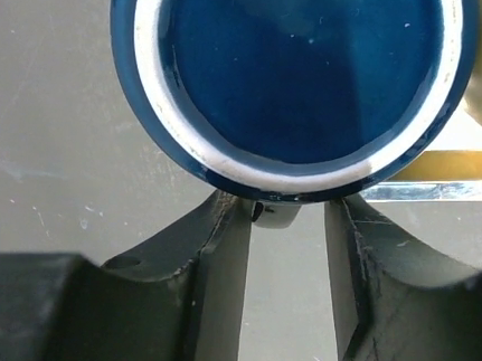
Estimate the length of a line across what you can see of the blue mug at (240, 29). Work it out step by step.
Physical span ≈ 7.7 cm
Edges: (111, 29), (475, 29)
Apparent span = 475 − 111 = 364 px
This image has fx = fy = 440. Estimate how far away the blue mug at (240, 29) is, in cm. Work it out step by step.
Depth = focal length × physical span ÷ apparent span = 440 × 7.7 ÷ 364 = 9.3 cm
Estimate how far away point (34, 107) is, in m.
0.208
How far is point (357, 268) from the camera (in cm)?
7.4
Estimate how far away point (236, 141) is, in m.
0.100
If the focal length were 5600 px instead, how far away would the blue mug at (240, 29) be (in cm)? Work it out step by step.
Depth = focal length × physical span ÷ apparent span = 5600 × 7.7 ÷ 364 = 118.5 cm
